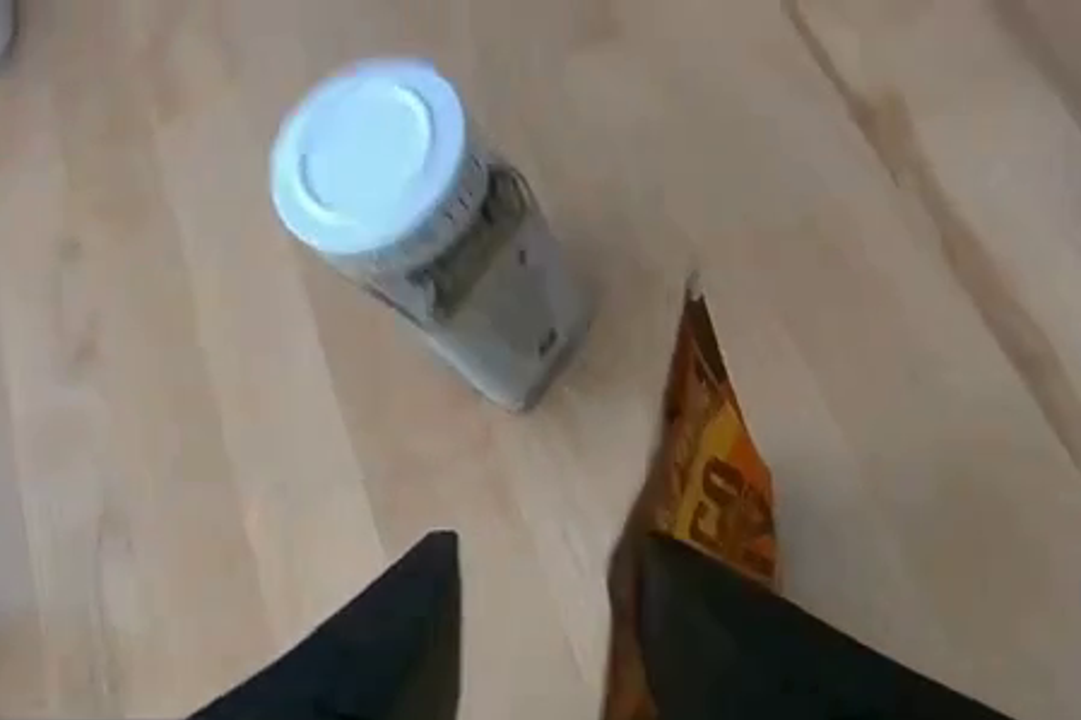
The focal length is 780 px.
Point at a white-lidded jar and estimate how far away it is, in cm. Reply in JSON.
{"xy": [400, 201], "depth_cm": 15.3}
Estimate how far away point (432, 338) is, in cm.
19.4
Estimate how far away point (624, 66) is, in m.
0.268
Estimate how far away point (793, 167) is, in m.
0.239
